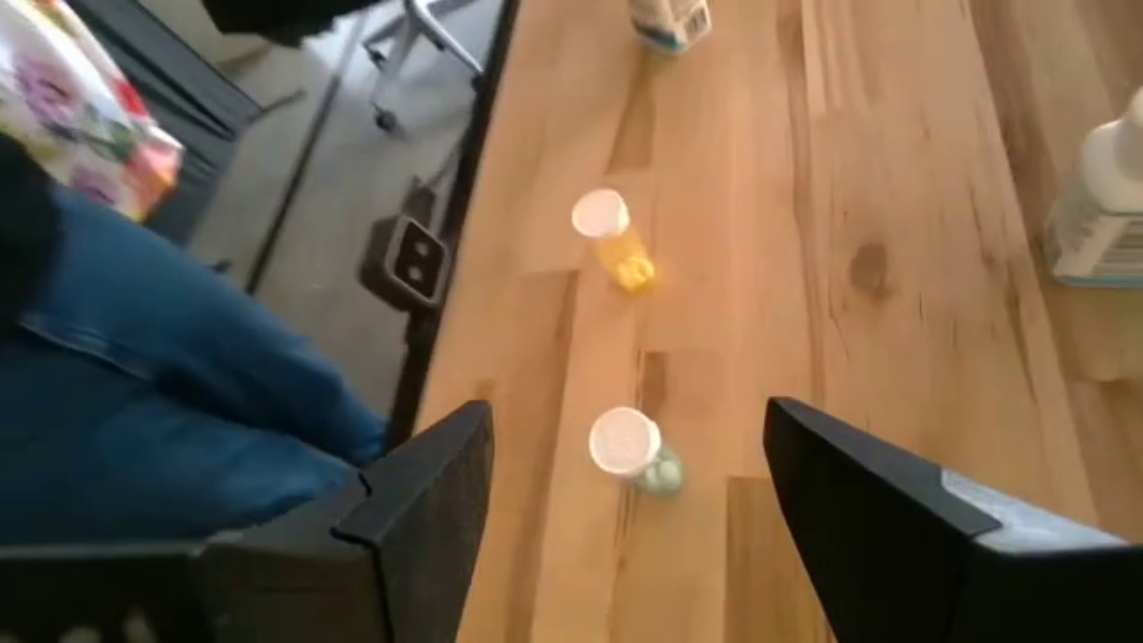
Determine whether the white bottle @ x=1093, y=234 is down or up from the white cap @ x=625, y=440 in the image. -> Up.
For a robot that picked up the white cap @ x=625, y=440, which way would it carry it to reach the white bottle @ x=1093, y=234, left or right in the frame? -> Right.
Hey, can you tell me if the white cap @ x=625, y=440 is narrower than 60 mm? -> Yes.
